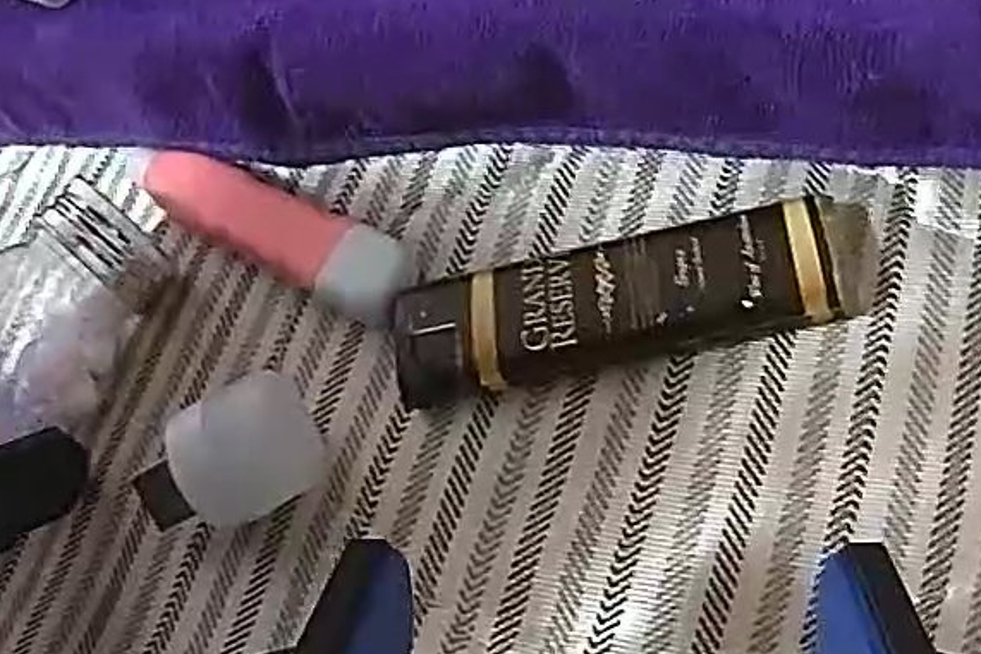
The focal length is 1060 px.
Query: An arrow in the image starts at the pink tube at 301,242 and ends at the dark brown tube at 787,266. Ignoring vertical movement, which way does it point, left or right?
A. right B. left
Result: A
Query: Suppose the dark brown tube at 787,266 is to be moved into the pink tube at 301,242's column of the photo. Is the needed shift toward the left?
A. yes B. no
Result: A
